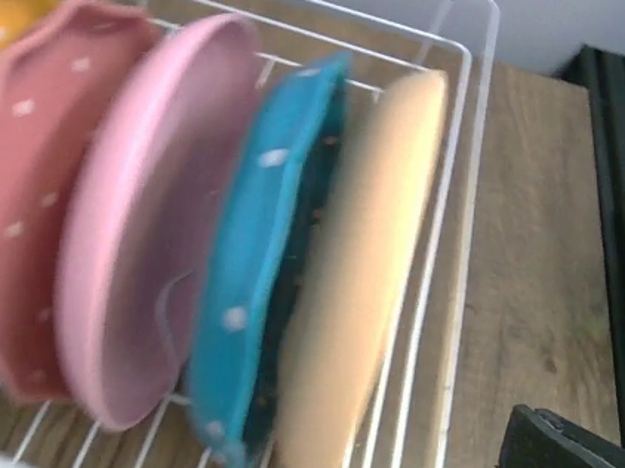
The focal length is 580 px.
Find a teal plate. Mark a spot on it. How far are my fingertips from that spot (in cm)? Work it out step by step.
Where the fingertips would meet: pixel (234, 447), depth ≈ 9.5 cm
Teal plate: pixel (279, 190), depth ≈ 19.0 cm
Ahead = object depth - fingertip depth = 19.0 - 9.5 = 9.5 cm
Right of the fingertips ≈ 1.5 cm
Down from the fingertips ≈ -5.0 cm
Total distance = √(ahead² + right² + down²) = √(9.5² + 1.5² + (-5.0)²) = 10.8 cm
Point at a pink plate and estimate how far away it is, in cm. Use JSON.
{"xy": [154, 179], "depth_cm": 27.6}
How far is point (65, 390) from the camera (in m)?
0.27
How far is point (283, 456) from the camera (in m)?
0.22
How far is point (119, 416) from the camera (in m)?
0.25
